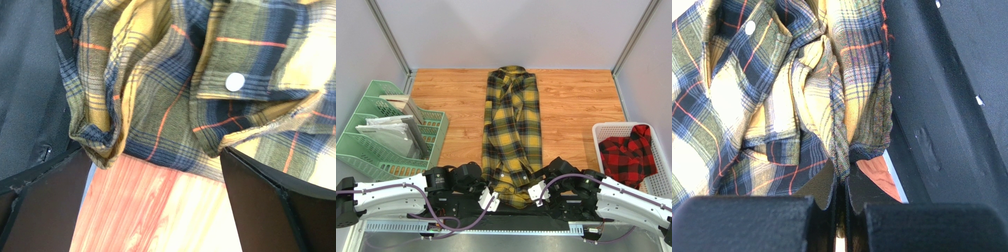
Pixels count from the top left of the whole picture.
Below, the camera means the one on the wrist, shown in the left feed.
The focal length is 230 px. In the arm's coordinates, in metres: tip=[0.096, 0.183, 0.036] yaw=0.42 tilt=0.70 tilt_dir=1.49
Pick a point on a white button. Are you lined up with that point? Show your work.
White button: at (235, 82)
Where the gripper would land if it went straight down: (148, 144)
Gap right in the image ~ 0.055 m
Gap up in the image ~ 0.043 m
Image right, in the arm's axes = (cos(yaw), sin(yaw)) = (cos(0.42), sin(0.42)) = (0.913, 0.408)
Image up, in the arm's axes = (-sin(yaw), cos(yaw)) = (-0.408, 0.913)
Move = gap right * image right + gap up * image up = 0.055 * (0.913, 0.408) + 0.043 * (-0.408, 0.913) = (0.033, 0.062) m
New position = tip + move = (0.096, 0.183) + (0.033, 0.062) = (0.129, 0.245) m
Distance to move = sqrt(0.033**2 + 0.062**2) = 0.070 m
Lined up (within 0.02 m)? 0.070 >= 0.02, so no
